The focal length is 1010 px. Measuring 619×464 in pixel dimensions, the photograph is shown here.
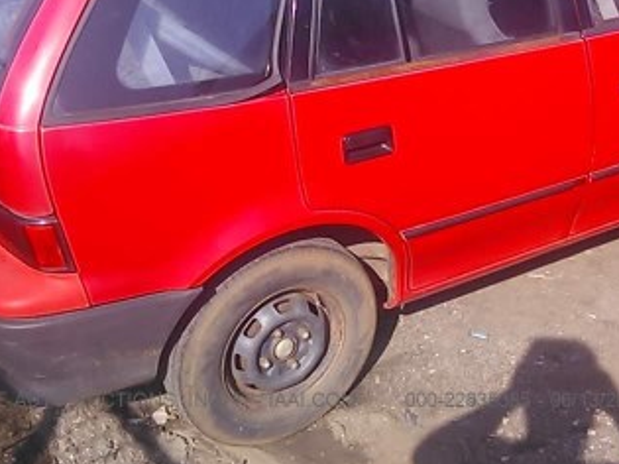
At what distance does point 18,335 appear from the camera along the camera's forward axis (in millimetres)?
2656

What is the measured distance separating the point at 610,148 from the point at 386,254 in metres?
0.86

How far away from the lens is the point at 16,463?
314 centimetres

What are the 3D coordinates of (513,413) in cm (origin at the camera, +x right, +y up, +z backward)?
(65, -58, -324)

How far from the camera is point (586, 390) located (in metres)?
3.32

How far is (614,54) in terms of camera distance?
3.17 metres

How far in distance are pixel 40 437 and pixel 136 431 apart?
288 millimetres

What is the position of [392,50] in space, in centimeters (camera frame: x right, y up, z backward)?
(23, 52, -284)

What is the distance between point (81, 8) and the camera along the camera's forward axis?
8.18 feet

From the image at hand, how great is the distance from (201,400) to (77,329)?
0.48 metres

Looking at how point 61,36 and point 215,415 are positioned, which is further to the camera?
point 215,415

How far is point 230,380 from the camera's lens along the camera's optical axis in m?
3.07

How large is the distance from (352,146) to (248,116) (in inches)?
12.9

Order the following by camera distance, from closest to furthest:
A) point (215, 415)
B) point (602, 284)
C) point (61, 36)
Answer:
point (61, 36) < point (215, 415) < point (602, 284)

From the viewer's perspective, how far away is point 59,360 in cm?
273

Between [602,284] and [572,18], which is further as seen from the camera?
[602,284]

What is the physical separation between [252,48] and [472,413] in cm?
139

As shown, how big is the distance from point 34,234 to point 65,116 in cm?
31

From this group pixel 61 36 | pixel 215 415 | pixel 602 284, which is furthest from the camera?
pixel 602 284

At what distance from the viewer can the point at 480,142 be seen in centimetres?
304

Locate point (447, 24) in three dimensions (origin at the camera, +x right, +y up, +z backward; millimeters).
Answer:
(406, 613, -2942)

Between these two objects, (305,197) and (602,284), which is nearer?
(305,197)

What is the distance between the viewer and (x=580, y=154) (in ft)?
10.7
